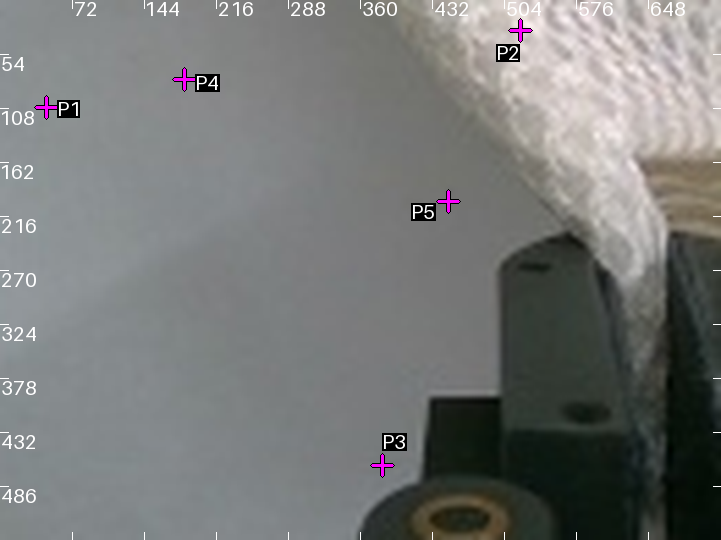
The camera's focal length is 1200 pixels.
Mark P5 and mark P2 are 77 mm apart.
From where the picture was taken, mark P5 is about 198 mm away.
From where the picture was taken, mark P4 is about 200 mm away.
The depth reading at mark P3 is 175 mm.
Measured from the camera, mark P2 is 122 mm away.
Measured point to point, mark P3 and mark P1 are 76 mm apart.
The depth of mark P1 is 193 mm.
